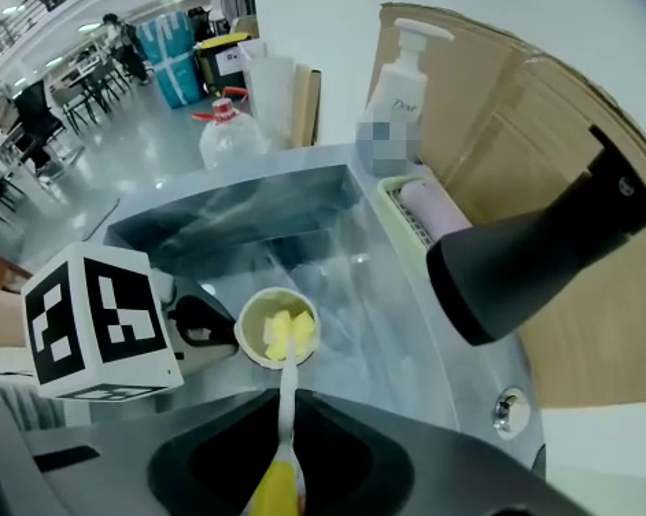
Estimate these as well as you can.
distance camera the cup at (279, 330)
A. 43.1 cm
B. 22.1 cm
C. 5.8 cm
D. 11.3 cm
B
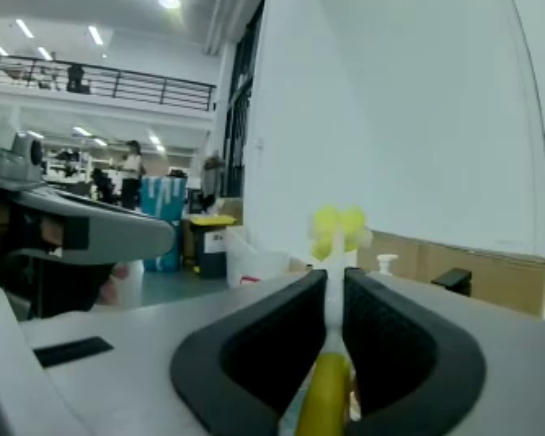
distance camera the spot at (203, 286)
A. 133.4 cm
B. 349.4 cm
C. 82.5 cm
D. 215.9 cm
D
